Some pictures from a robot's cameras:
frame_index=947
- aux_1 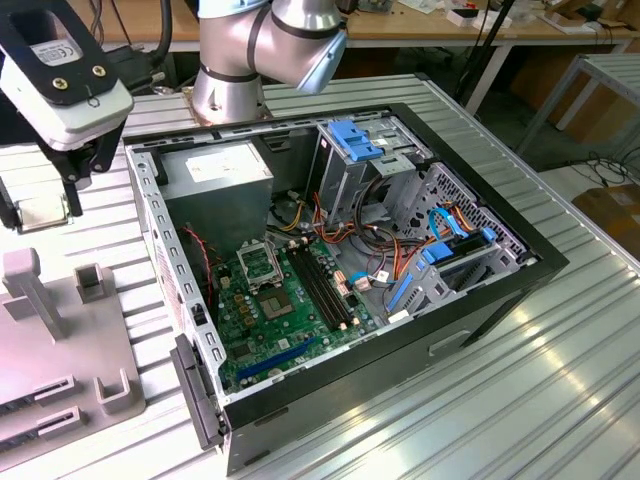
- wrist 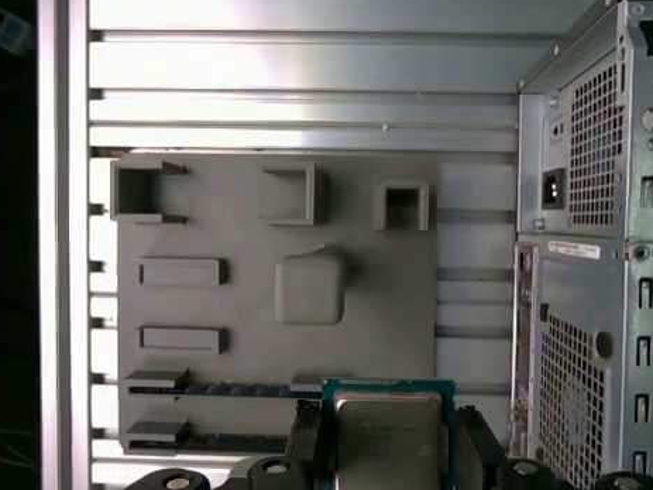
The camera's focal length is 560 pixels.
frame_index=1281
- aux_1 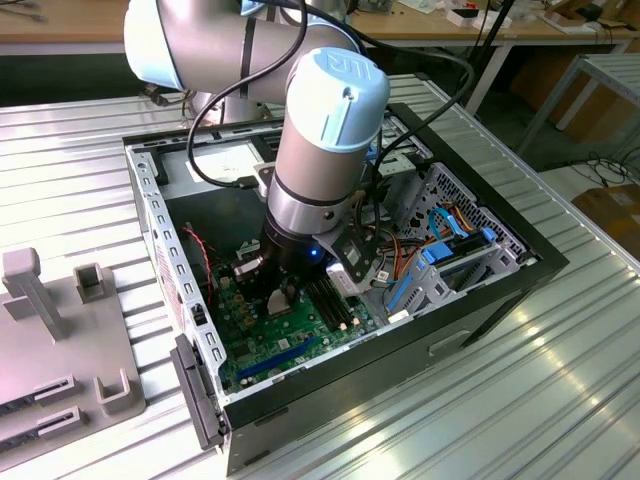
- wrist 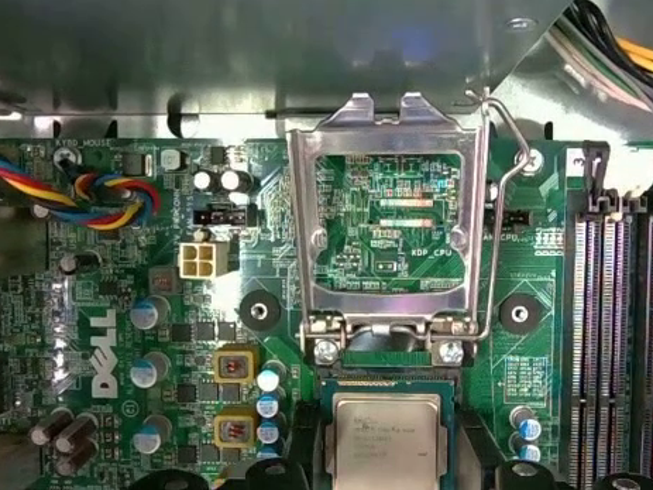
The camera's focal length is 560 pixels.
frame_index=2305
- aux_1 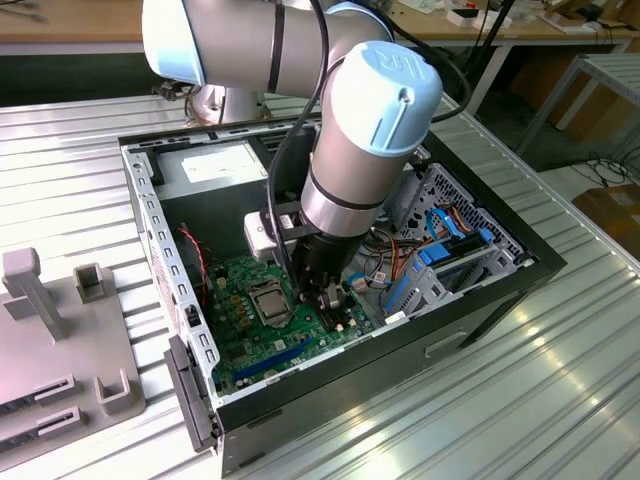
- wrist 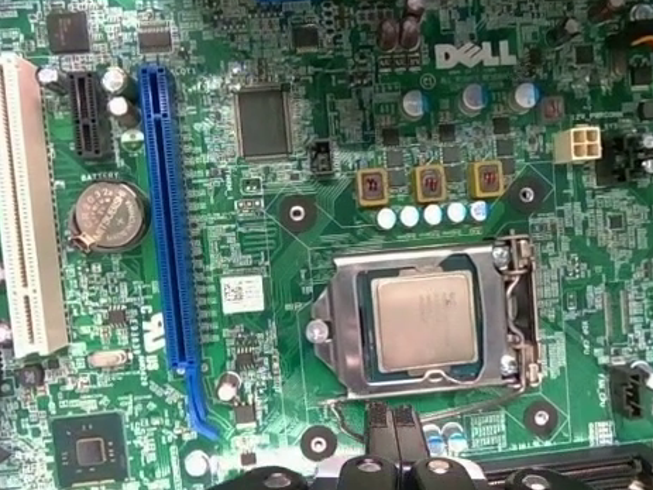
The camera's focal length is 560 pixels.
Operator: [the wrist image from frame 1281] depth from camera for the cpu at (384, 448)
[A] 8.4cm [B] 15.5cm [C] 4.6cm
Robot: B
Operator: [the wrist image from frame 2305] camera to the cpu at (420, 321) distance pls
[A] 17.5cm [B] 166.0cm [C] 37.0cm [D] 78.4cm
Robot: A
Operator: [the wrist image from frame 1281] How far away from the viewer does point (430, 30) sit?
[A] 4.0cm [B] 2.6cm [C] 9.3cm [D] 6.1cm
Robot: C
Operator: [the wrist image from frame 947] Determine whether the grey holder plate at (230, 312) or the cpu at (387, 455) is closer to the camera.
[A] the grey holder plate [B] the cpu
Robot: B
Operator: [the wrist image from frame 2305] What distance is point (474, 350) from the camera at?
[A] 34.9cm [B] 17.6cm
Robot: B
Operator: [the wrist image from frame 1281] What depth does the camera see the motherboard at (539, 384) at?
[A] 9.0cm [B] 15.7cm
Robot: B
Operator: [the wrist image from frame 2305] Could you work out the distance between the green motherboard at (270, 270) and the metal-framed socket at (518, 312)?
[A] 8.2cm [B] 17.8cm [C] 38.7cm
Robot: A
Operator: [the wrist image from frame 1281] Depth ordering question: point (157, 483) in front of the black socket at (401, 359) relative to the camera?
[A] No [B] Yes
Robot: B
